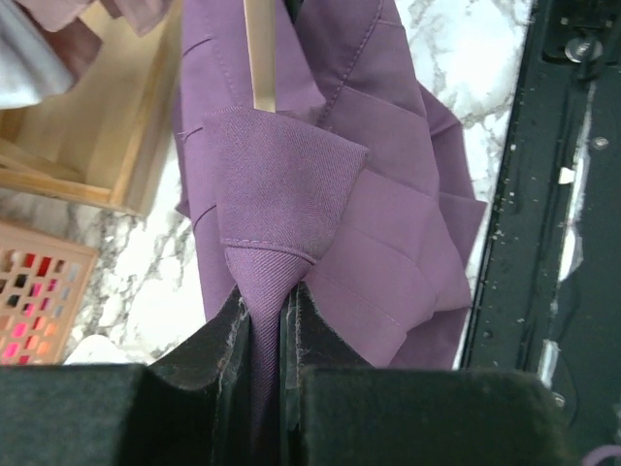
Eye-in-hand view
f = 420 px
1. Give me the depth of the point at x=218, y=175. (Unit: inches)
4.6
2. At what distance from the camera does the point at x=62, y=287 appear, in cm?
44.1
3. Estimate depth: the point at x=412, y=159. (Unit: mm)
250
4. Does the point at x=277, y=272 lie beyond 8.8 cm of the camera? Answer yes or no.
yes
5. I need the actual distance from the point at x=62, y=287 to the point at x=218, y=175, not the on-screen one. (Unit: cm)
41.1
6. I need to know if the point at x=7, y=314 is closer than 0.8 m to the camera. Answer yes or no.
yes
